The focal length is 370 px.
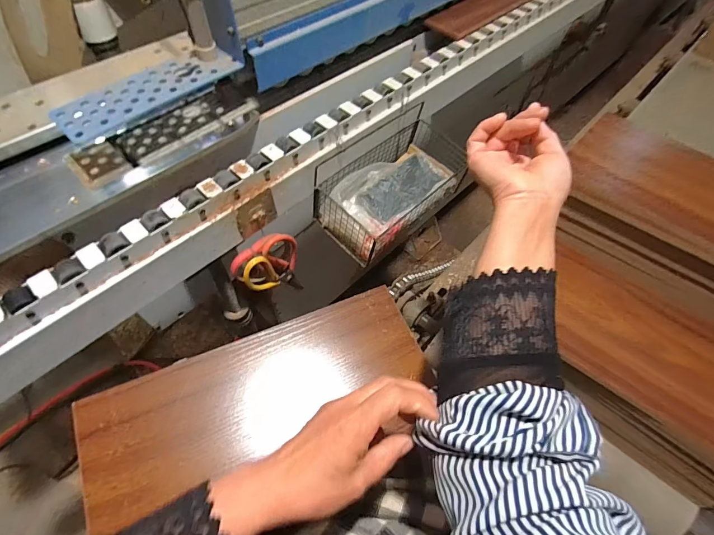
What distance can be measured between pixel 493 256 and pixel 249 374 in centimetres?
30.0

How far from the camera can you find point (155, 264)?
0.452m

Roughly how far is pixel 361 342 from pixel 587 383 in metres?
0.311

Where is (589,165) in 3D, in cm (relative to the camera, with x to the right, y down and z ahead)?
(34.7, -15.2, 54.9)

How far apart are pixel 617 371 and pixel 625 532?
0.953 ft

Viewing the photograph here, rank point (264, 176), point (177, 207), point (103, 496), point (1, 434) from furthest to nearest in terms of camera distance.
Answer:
point (1, 434), point (264, 176), point (177, 207), point (103, 496)

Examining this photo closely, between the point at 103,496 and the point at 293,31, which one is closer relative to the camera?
the point at 103,496

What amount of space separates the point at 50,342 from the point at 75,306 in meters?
0.049

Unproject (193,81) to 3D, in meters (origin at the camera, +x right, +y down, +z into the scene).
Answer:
(-0.213, -0.242, 0.479)

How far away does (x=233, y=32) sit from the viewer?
0.469 m

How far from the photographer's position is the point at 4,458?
106.8cm

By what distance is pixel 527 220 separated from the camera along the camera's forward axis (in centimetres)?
30.6

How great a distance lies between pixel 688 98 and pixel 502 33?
611 mm

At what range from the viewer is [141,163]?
0.487 m

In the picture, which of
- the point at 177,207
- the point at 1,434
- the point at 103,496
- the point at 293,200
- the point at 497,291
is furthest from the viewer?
the point at 1,434

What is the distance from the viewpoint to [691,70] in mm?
1094

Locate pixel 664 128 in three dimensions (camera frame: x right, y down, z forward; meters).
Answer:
(0.807, -0.364, 0.966)

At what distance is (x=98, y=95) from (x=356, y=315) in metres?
0.427

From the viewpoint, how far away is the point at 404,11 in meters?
0.652

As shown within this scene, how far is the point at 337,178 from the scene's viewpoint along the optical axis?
602mm

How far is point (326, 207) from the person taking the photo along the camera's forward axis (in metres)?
0.598

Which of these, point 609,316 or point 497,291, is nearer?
point 497,291
